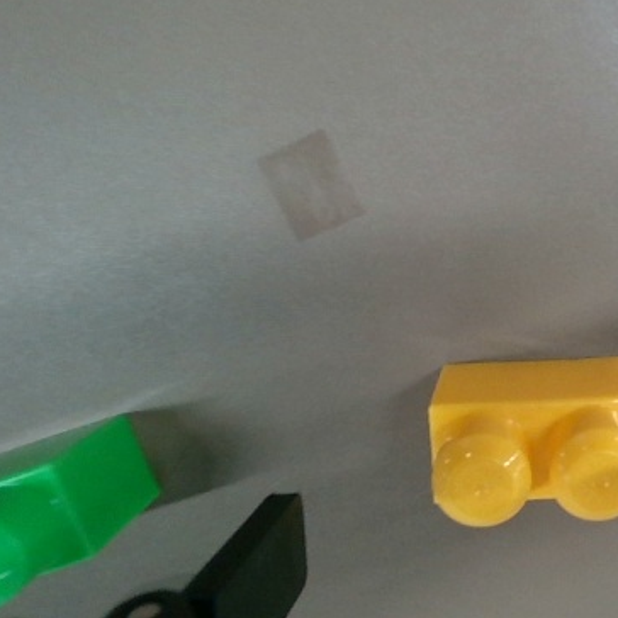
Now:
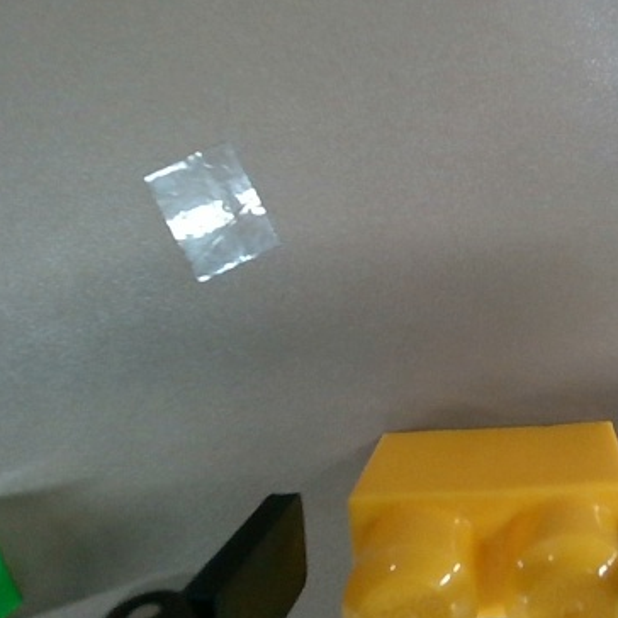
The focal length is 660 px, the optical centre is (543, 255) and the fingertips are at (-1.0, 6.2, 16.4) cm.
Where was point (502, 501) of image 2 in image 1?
[543, 409]
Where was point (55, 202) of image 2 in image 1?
[186, 178]
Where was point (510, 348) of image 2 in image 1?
[545, 297]
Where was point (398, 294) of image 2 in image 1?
[456, 253]
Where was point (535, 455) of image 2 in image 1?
[566, 379]
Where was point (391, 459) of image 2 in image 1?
[454, 382]
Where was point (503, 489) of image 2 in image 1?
[543, 401]
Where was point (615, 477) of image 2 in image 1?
out of view
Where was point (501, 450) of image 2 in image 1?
[539, 375]
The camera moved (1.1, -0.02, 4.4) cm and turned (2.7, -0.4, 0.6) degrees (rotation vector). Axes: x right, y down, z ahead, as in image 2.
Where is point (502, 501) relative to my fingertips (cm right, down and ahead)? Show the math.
Same point in image 1: (543, 409)
Lens distortion: small
Without the rotation = (543, 409) rotated by (-2.7, 0.4, -0.6) degrees = (549, 442)
Disparity in y = 442 - 501 = -59 px
Pixels from centre = 442 - 255 = 187 px
Depth = (focal length * move down - pixels from centre * move ahead) / disparity = (660 * (-0.02) - 187 * 4.4) / (-59) = (-13.2 - 822.8) / (-59) = -836 / (-59) = 14.2 cm
Right of the camera = (x - centre x) * depth / focal length = (502 - 543) * 14.2 / 660 = -0.9 cm
Down from the camera = (y - centre y) * depth / focal length = (501 - 255) * 14.2 / 660 = 5.3 cm
From the fingertips = (right, down, depth) - fingertips = (-0.9, 5.3, 14.2) - (-1.0, 6.2, 16.4) = (0.1, -0.9, -2.2) cm
Would closing now pinch that exact spot? maybe
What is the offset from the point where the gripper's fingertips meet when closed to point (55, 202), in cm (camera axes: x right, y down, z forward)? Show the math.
Same point in image 1: (186, 178)
Lens distortion: small
Without the rotation = (186, 178) rotated by (-2.7, 0.4, -0.6) degrees = (193, 213)
Disparity in x = 193 - 55 = 138 px
Pixels from centre = 193 - 543 = -350 px
Depth = (focal length * move right - pixels from centre * move ahead) / disparity = (660 * 1.1 - (-350) * 4.4) / 138 = (726 - (-1540)) / 138 = 2266 / 138 = 16.4 cm
Right of the camera: about -12.3 cm
Down from the camera: about -1.3 cm
From the fingertips = (right, down, depth) - fingertips = (-12.3, -1.3, 16.4) - (-1.0, 6.2, 16.4) = (-11.3, -7.5, 0.0) cm
Would closing now pinch that exact spot? no
